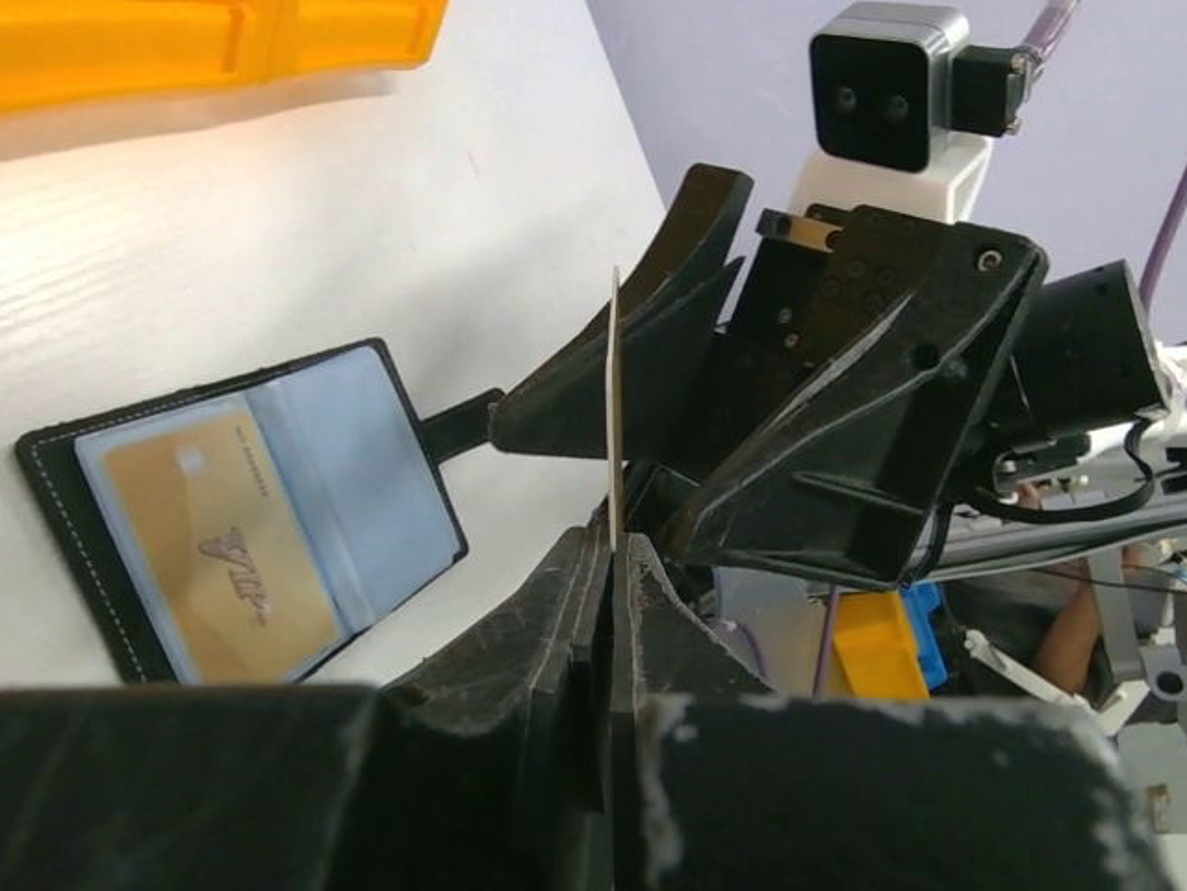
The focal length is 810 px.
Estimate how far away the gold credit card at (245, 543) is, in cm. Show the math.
Physical size ≈ 5.1 cm
Edge pixels: (158, 581), (298, 521)
Size in the image = √((298 − 158)² + (581 − 521)²) = 152 px
Distance = focal length × physical size ÷ size in the image = 810 × 5.1 ÷ 152 = 27.2 cm
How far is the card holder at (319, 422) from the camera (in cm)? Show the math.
Physical size ≈ 10.3 cm
Edge pixels: (245, 375), (324, 661)
Size in the image = √((324 − 245)² + (661 − 375)²) = 297 px
Distance = focal length × physical size ÷ size in the image = 810 × 10.3 ÷ 297 = 28.1 cm
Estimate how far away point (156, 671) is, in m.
0.227
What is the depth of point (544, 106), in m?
0.560
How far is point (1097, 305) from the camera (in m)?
0.262
